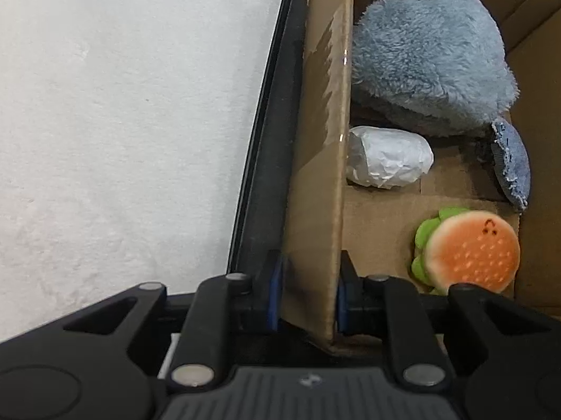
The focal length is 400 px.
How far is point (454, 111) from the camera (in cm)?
17.4
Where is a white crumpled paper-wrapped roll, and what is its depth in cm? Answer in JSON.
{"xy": [388, 157], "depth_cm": 18.1}
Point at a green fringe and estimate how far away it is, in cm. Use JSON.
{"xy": [426, 233], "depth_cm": 19.5}
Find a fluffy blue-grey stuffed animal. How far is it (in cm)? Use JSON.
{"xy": [431, 61], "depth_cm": 16.2}
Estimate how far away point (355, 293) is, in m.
0.103
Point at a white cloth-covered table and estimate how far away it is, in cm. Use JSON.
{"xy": [75, 77], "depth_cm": 21.5}
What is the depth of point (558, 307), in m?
0.168
